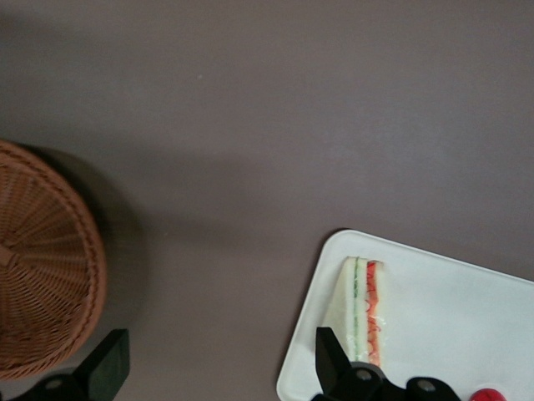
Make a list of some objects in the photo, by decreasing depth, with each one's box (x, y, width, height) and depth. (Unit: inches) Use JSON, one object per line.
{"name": "white tray", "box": [277, 231, 257, 170], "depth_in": 16.8}
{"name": "brown wicker basket", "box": [0, 140, 106, 239], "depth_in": 15.8}
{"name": "sandwich", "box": [322, 257, 61, 109], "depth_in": 14.4}

